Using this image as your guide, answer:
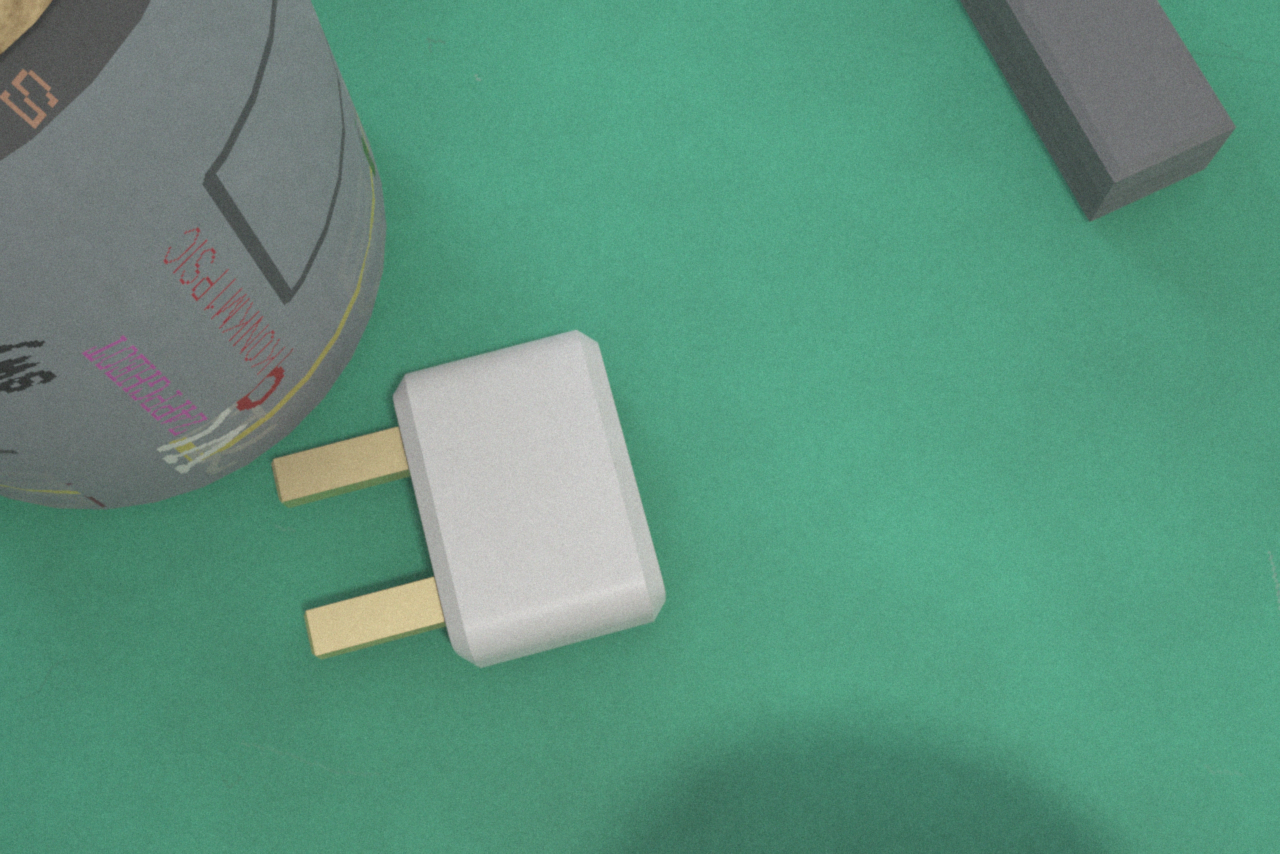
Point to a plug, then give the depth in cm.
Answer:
(498, 507), 22.4 cm

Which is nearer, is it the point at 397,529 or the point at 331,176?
the point at 331,176

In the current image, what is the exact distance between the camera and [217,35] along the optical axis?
161 mm

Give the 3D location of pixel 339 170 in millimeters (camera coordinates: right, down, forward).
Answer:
(-38, -33, 212)

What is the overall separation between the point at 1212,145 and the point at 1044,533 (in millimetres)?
61

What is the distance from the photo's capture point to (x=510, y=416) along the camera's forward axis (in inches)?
8.94

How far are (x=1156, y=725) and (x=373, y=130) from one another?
0.473ft

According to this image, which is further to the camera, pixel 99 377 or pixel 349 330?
pixel 349 330

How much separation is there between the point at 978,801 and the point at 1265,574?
0.172ft

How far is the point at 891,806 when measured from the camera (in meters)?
0.228

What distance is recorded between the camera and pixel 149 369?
0.192 metres

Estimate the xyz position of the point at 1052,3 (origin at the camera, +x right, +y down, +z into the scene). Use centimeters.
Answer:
(5.9, -6.1, 24.0)

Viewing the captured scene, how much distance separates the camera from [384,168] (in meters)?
0.254

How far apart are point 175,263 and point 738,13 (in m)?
0.115

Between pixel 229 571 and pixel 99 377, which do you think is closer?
pixel 99 377

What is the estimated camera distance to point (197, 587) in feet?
0.781

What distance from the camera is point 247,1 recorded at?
0.167 m

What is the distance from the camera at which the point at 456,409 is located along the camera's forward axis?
0.746ft
